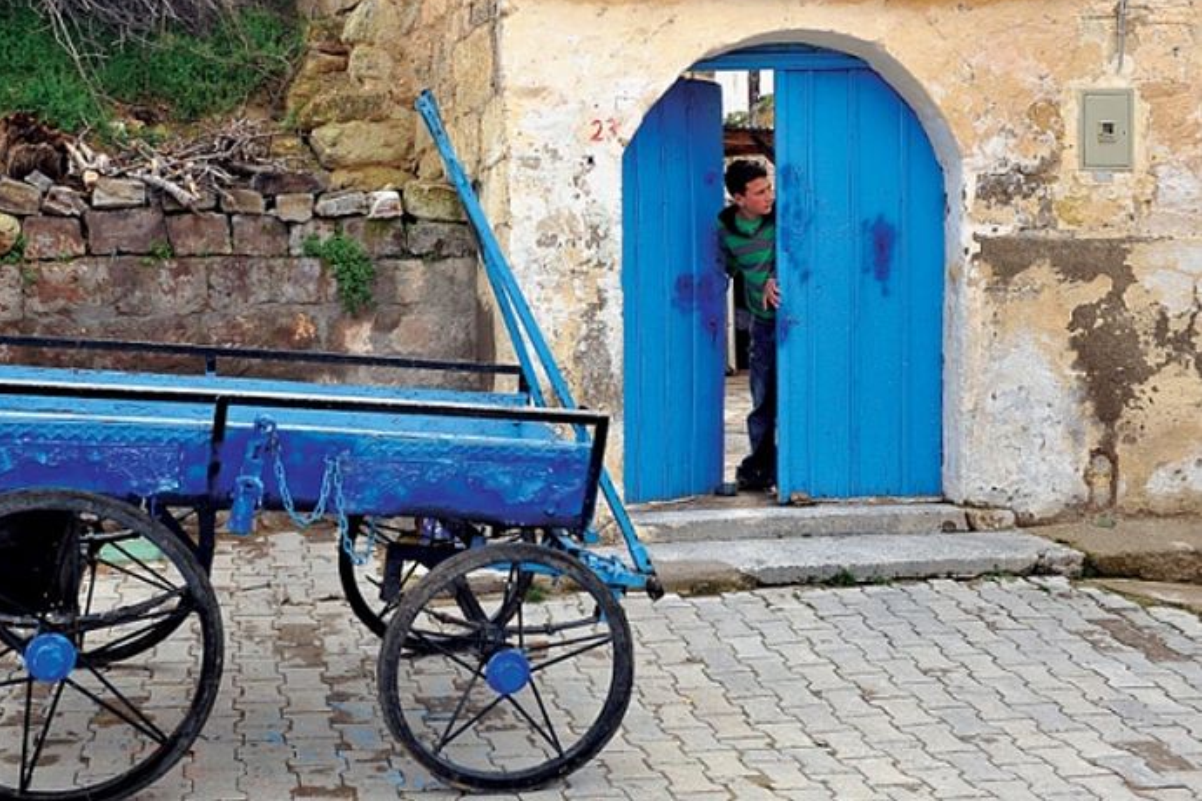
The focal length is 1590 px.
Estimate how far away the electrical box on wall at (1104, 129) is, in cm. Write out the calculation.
Edge pixels: (1107, 89), (1107, 169)
Physical span: about 37.1 cm
Span in pixels = 169 - 89 = 80 px
Distance = focal length * physical span / span in pixels = 1590 * 37.1 / 80 = 737.4 cm
